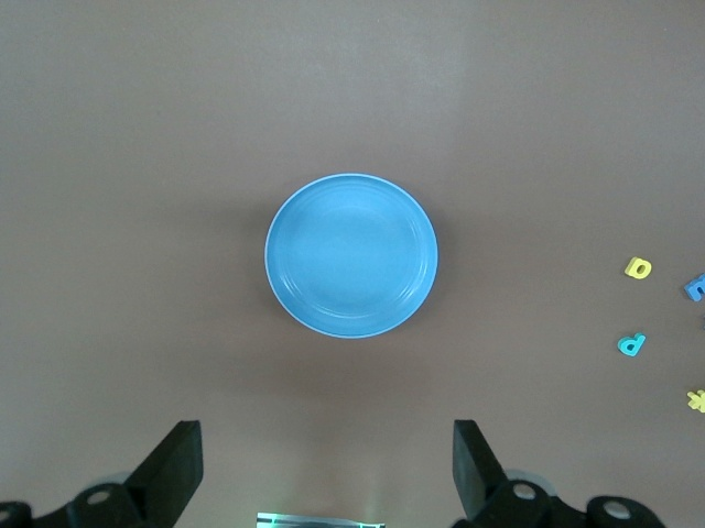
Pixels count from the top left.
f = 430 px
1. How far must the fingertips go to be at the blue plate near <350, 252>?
351 millimetres away.
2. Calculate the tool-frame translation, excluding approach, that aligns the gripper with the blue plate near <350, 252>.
It's 4 millimetres to the right and 51 millimetres up in the gripper's frame.
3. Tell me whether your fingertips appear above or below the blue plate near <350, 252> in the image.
The fingertips appear below the blue plate near <350, 252> in the image.
